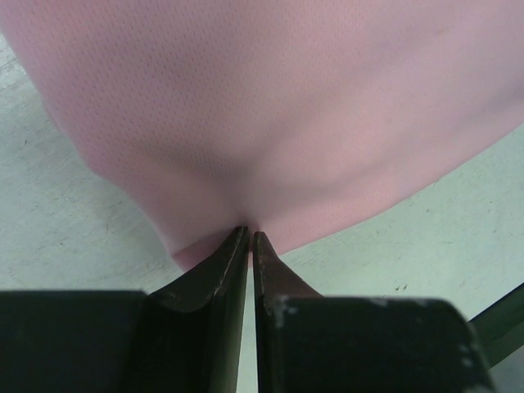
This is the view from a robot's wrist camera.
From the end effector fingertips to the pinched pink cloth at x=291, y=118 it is 0.057 meters.
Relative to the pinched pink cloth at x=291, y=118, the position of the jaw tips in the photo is lower.
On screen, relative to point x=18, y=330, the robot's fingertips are higher.
